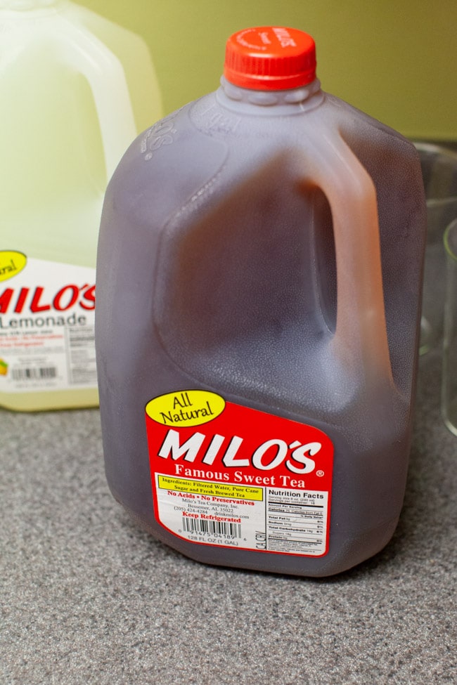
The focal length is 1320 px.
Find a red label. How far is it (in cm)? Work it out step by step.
Pixel: (239, 475)
Opposite edges: (146, 428), (329, 520)
Size in the image = sqrt((329 - 146)**2 + (520 - 428)**2) = 205 px
Real size ~ 10.2 cm
Distance = focal length * real size / size in the image = 1320 * 10.2 / 205 = 65.7 cm
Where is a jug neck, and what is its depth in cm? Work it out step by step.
Pixel: (270, 98)
Opposite edges: (218, 98), (322, 98)
Size in the image = 322 - 218 = 104 px
Real size ~ 4.6 cm
Distance = focal length * real size / size in the image = 1320 * 4.6 / 104 = 58.4 cm
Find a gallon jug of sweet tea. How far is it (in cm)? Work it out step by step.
Pixel: (260, 317)
Opposite edges: (256, 566), (268, 27)
Size in the image = sqrt((268 - 256)**2 + (566 - 27)**2) = 539 px
Real size ~ 25.3 cm
Distance = focal length * real size / size in the image = 1320 * 25.3 / 539 = 62.0 cm
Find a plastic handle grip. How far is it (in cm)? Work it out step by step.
Pixel: (354, 258)
Opposite edges: (337, 136), (373, 379)
Size in the image = sqrt((373 - 337)**2 + (379 - 136)**2) = 246 px
Real size ~ 10.9 cm
Distance = focal length * real size / size in the image = 1320 * 10.9 / 246 = 58.5 cm
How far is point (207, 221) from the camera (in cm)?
58.4
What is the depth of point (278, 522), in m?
0.667
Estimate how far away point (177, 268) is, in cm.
59.4
